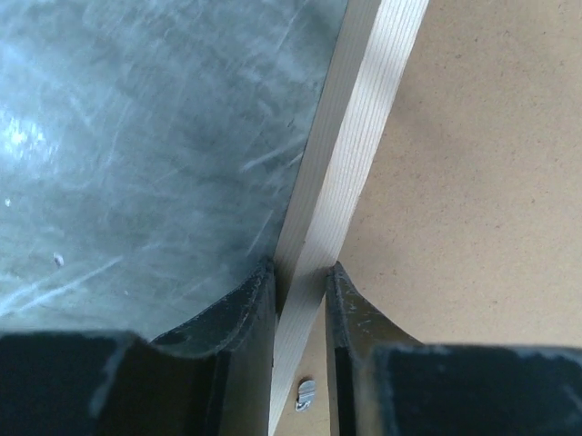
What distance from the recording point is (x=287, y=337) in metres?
0.080

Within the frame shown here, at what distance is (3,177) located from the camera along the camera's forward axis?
112 mm

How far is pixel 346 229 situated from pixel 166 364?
0.347 ft

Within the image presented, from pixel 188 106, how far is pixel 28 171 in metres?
0.047

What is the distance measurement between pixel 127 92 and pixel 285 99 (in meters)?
0.045

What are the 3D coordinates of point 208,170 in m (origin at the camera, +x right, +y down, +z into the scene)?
(-0.026, -0.015, 0.129)

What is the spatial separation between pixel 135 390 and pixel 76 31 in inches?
3.94

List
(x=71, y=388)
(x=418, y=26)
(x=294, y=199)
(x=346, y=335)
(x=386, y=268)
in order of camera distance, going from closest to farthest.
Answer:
(x=71, y=388)
(x=346, y=335)
(x=418, y=26)
(x=294, y=199)
(x=386, y=268)

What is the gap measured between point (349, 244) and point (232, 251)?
4.4 centimetres

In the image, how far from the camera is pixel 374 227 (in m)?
0.150

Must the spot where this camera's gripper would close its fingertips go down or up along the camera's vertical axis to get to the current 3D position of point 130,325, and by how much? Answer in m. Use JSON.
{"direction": "down", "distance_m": 0.021}

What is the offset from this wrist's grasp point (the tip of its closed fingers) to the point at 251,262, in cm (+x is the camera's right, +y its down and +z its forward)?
(-2.0, -0.1, 0.1)

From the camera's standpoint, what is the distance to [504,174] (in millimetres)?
159

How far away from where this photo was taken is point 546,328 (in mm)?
228

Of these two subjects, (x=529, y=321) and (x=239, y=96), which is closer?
(x=239, y=96)

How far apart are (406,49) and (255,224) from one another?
76 mm

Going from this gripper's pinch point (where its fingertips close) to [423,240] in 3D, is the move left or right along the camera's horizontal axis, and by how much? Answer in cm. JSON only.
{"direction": "right", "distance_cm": 5.0}

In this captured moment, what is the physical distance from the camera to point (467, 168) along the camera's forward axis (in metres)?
0.151

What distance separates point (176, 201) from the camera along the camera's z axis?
130mm

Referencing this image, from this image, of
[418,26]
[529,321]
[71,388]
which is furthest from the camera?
[529,321]

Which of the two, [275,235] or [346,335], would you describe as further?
[275,235]

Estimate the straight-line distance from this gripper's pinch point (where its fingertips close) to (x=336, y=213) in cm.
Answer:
2.9

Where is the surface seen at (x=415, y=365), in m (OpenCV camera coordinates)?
(0.010, 0.012, 0.032)

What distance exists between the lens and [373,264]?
15.9cm

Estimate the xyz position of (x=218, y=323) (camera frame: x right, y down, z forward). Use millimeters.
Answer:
(-16, 23, 87)

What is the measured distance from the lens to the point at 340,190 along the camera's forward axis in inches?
5.04
